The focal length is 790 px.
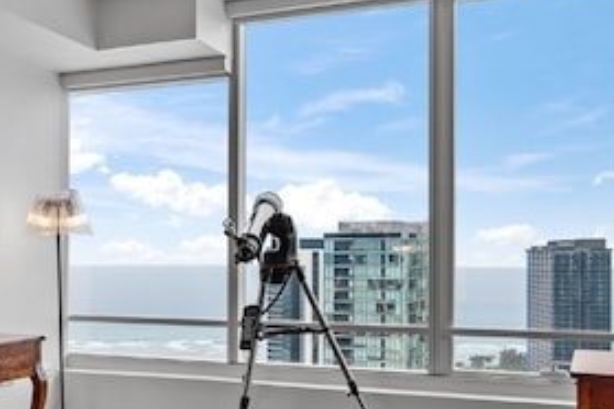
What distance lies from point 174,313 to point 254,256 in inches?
45.5

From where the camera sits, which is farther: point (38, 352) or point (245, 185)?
point (245, 185)

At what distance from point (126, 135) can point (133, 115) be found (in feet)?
0.42

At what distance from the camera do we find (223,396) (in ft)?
14.2

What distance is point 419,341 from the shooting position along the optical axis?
13.6 ft

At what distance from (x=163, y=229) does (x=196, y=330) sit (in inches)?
25.3

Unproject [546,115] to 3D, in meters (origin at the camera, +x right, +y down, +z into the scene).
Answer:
(1.16, -0.43, 3.99)

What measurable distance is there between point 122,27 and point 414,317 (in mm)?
2199

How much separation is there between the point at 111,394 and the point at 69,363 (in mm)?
381

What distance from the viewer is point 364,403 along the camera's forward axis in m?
4.01

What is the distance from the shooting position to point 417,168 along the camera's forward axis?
418 centimetres

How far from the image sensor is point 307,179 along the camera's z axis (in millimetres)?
4382

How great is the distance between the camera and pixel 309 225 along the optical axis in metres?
4.37

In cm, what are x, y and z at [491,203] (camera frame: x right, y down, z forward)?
(91, 0, 405)

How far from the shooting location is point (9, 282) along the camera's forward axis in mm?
4309

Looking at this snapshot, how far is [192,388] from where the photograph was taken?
4.39 meters

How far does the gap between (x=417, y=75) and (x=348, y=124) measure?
0.43m

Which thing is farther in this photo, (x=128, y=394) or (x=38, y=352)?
(x=128, y=394)

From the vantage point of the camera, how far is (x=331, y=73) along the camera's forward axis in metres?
4.36

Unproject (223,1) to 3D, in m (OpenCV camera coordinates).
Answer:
(-0.47, -1.12, 4.40)

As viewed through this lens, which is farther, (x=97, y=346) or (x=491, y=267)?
(x=97, y=346)
